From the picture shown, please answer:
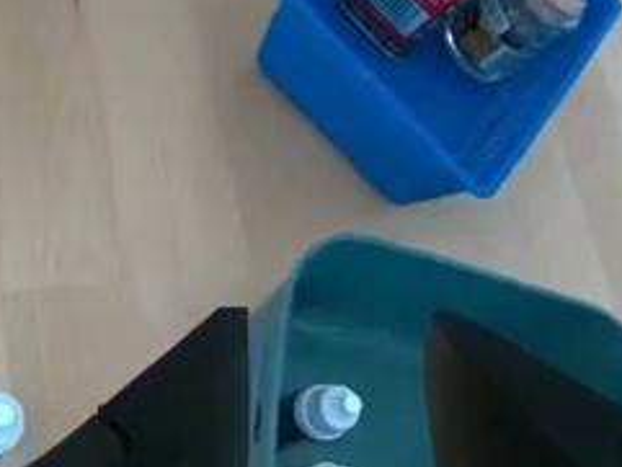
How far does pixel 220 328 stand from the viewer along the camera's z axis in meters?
0.097

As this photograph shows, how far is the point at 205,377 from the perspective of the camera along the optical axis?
0.273 feet

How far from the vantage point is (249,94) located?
1.138 feet

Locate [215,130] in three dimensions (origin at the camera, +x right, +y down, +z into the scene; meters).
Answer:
(-0.039, -0.041, 0.334)

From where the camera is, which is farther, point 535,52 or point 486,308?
point 535,52

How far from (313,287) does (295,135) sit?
0.078 m

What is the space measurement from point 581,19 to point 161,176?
21.3 cm

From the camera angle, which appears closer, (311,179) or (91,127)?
(91,127)

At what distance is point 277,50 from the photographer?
33.1cm

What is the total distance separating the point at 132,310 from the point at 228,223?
53 mm

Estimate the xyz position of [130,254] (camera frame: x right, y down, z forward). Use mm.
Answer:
(-65, 7, 300)

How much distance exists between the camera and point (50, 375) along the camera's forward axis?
0.272 meters

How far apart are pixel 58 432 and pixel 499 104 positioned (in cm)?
24.1

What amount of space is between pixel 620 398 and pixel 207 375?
0.953 feet

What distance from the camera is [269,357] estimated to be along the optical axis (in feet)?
0.894

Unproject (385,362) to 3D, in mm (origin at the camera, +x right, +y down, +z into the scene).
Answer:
(29, 50, 333)

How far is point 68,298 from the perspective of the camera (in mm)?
283

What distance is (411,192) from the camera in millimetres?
343

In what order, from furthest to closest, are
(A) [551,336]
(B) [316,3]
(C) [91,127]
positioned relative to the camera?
(B) [316,3]
(A) [551,336]
(C) [91,127]

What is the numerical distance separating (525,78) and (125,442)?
0.355 m

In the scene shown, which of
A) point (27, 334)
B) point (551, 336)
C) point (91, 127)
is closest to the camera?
point (27, 334)

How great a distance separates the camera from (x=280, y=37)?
323 mm

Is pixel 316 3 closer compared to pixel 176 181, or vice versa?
pixel 176 181
